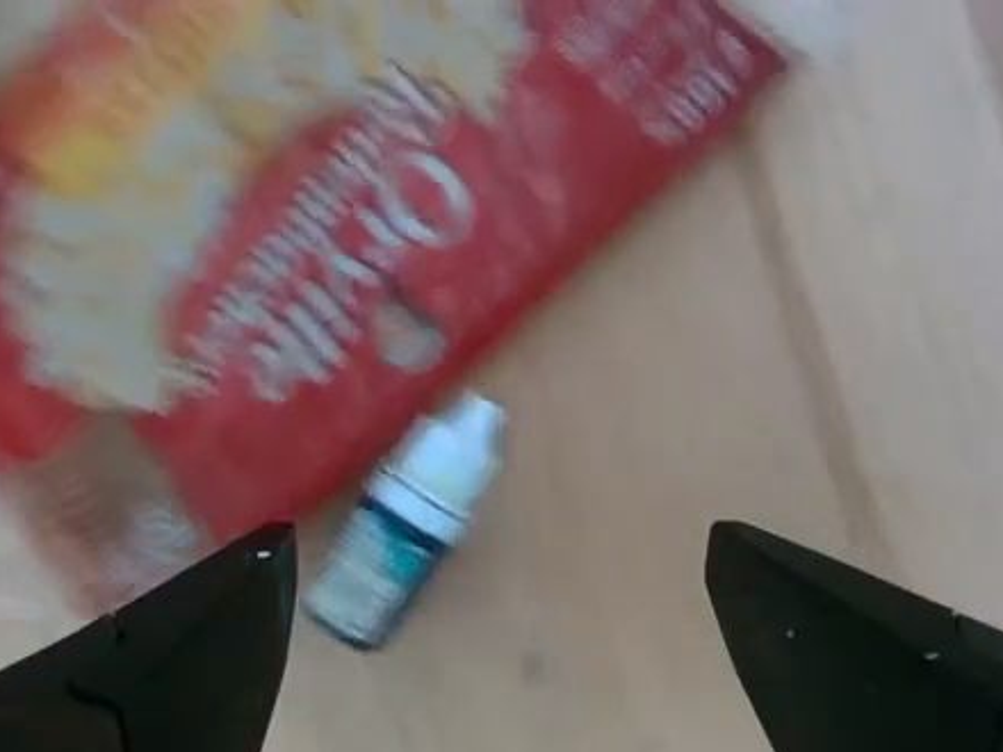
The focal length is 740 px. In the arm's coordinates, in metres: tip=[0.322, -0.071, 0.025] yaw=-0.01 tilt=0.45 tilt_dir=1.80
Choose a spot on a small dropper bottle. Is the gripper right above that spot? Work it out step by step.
Small dropper bottle: pixel (406, 522)
Where the gripper would land: (504, 532)
Gap right in the picture ≈ -0.016 m
Gap up in the picture ≈ 0.003 m
Picture right, in the arm's axes = (cos(yaw), sin(yaw)) = (cos(-0.01), sin(-0.01)) = (1.000, -0.010)
Picture up, in the arm's axes = (-sin(yaw), cos(yaw)) = (0.010, 1.000)
Move = gap right · picture right + gap up · picture up = -0.016 · (1.000, -0.010) + 0.003 · (0.010, 1.000) = (-0.016, 0.003) m
New position = tip + move = (0.322, -0.071) + (-0.016, 0.003) = (0.306, -0.068) m
Distance to move = √((-0.016)² + 0.003²) = 0.016 m
Lined up (within 0.02 m)? 0.016 < 0.02, so yes
